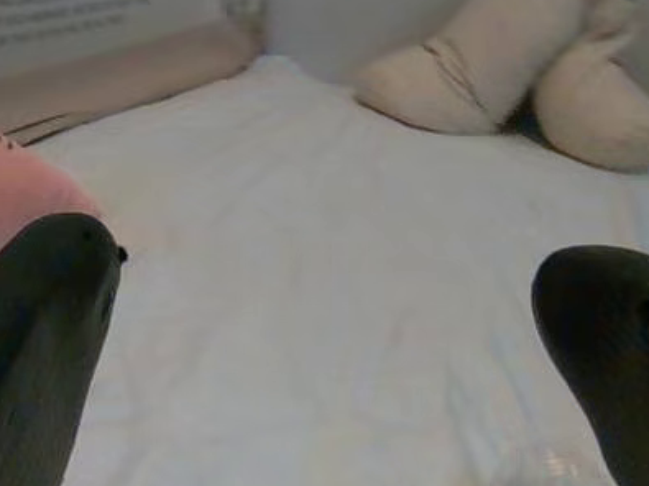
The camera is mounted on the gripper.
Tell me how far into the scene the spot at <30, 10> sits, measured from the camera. 72.0 centimetres.
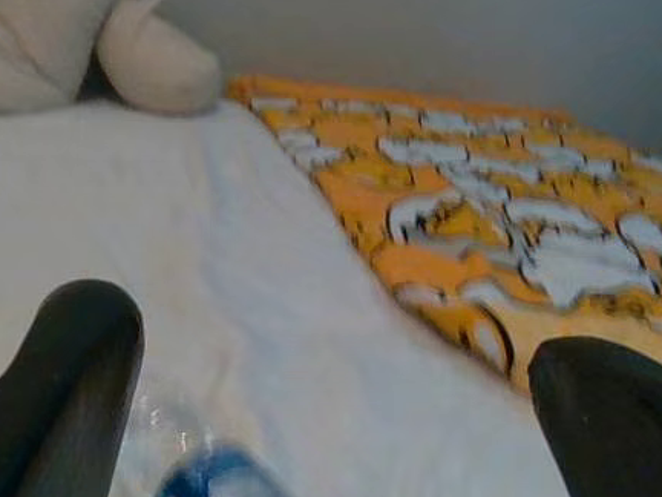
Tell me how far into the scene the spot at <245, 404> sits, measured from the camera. 41.5 centimetres.
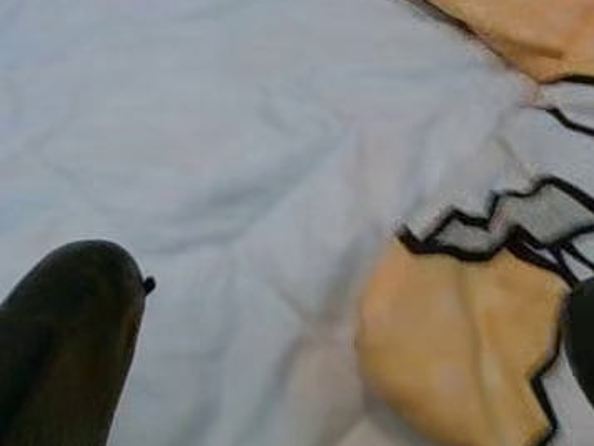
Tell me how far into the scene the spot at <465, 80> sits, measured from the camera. 34.6 centimetres.
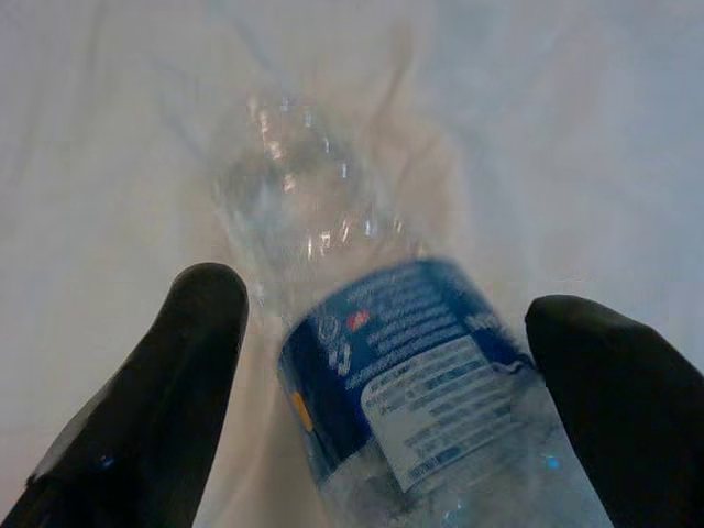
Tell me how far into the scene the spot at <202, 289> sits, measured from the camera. 8.4 centimetres.
